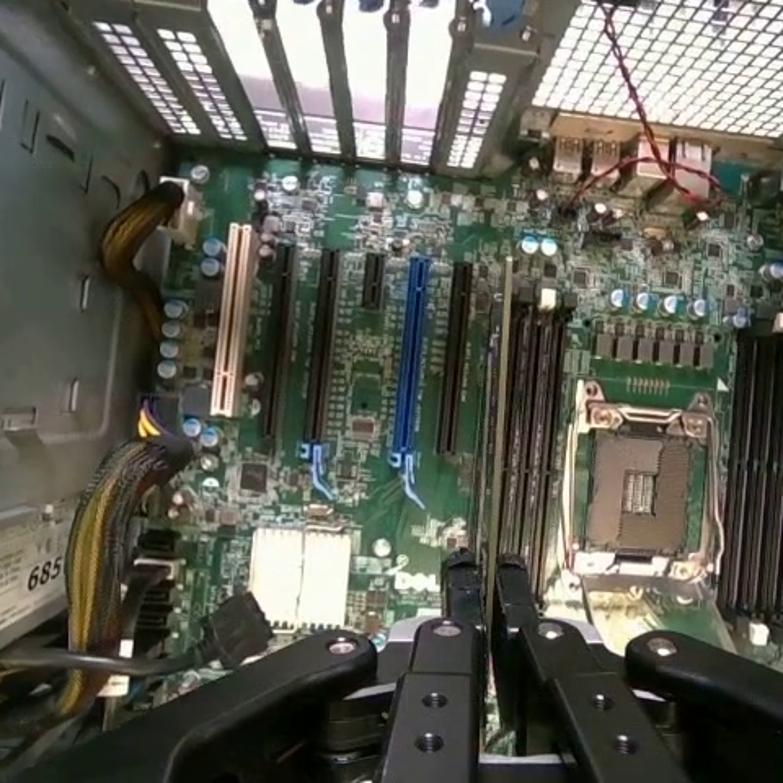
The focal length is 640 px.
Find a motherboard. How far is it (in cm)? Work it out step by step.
Location: (413, 367)
Edges: (158, 401), (731, 407)
Apparent size = sqrt((731 - 158)**2 + (407 - 401)**2) = 573 px
True size ~ 26.9 cm
Distance = focal length * true size / apparent size = 640 * 26.9 / 573 = 30.0 cm
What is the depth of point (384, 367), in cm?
30.4
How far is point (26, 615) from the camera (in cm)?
22.0
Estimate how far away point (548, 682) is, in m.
0.093
